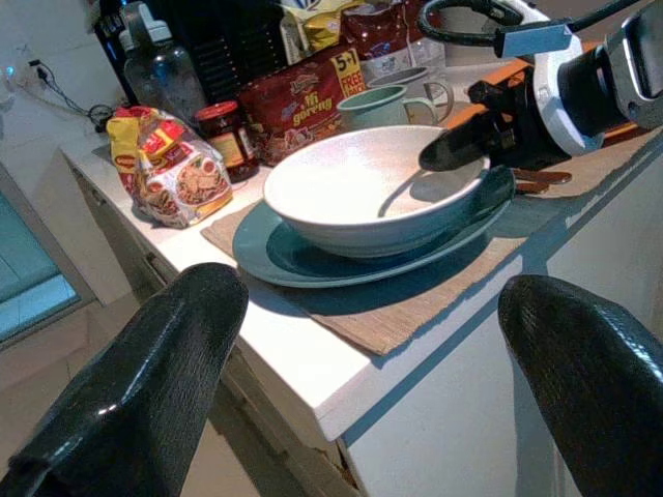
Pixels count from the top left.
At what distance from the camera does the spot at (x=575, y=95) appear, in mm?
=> 234
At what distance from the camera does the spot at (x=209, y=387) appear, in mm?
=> 85
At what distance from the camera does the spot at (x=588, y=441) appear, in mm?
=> 70
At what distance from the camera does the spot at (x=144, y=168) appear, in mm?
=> 474
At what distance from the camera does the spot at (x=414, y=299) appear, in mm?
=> 277
